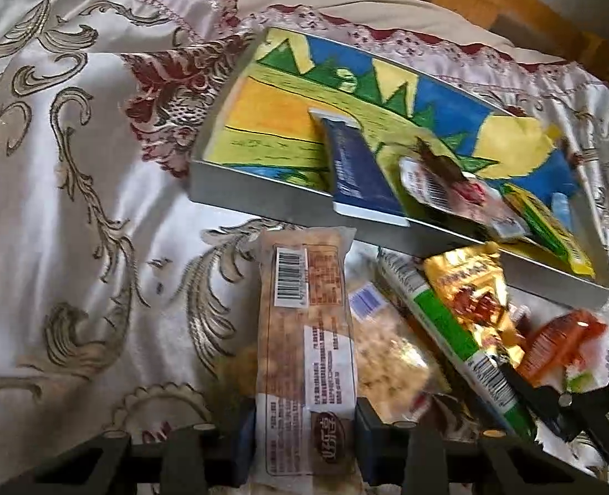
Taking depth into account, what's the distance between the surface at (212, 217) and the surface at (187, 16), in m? 0.25
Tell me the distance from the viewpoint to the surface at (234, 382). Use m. 0.19
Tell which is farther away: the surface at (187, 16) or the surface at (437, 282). surface at (187, 16)
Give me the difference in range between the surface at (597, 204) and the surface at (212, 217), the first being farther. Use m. 0.16
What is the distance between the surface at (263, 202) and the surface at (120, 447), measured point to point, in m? 0.19
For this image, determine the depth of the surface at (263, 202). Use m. 0.25
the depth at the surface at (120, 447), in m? 0.08
